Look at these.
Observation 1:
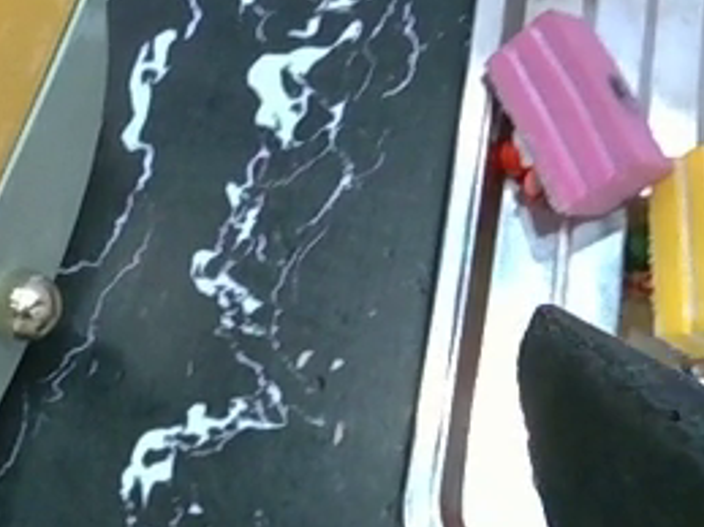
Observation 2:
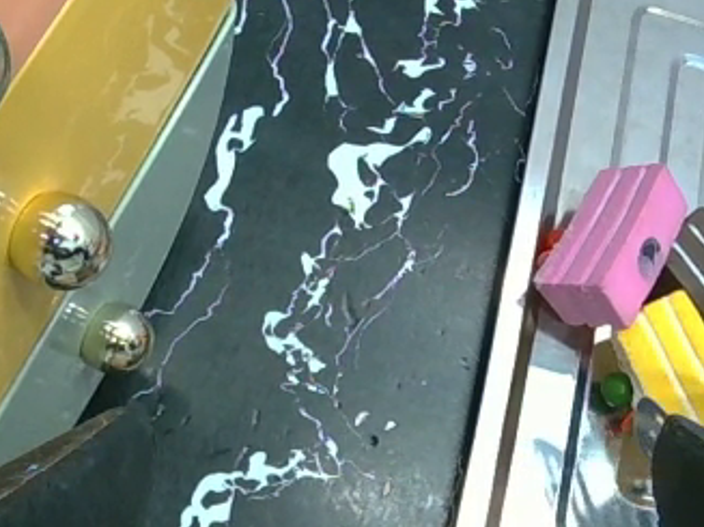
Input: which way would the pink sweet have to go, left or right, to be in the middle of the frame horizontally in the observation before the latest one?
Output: left
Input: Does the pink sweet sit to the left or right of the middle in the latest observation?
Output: right
